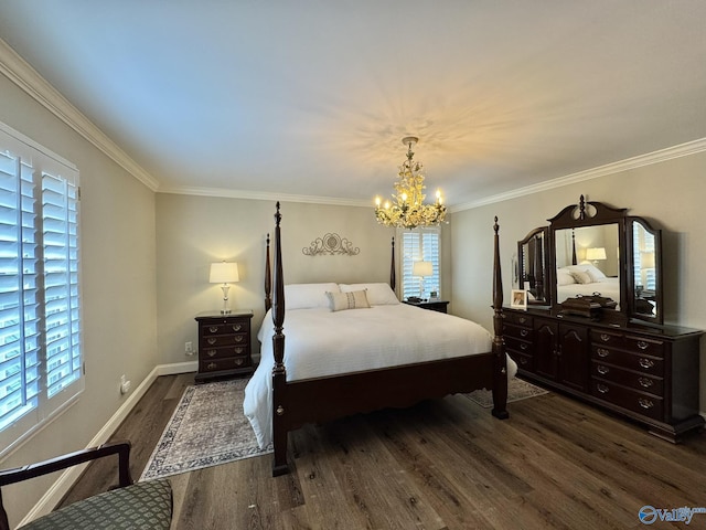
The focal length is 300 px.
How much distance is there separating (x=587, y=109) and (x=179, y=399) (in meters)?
4.51

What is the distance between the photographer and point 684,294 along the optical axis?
9.11ft

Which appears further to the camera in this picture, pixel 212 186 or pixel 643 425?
pixel 212 186

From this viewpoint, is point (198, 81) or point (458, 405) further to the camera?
point (458, 405)

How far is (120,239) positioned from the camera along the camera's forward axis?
113 inches

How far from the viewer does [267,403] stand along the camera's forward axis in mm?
2156

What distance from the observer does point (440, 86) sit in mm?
1790

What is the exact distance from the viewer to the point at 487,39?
141 cm

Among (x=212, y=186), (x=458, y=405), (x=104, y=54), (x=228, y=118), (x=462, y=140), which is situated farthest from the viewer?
(x=212, y=186)

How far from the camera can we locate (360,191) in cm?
437

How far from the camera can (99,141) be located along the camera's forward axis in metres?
2.44

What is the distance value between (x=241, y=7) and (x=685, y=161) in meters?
3.84

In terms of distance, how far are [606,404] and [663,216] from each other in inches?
75.0

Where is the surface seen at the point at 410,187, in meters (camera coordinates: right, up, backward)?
(0.54, 0.72, -2.77)

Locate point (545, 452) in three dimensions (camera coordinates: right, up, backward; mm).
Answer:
(1479, -1437, -2285)

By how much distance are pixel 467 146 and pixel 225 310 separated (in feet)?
11.6

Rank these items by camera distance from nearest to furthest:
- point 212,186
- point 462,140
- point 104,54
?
point 104,54
point 462,140
point 212,186

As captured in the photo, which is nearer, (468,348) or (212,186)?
(468,348)

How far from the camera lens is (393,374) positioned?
2.43 meters

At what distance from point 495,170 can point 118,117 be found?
361cm

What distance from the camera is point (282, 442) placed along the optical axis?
2.11 metres

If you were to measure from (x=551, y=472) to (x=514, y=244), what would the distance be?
3.15m

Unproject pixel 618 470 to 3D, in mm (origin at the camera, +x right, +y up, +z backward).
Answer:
(1854, -1437, -2078)
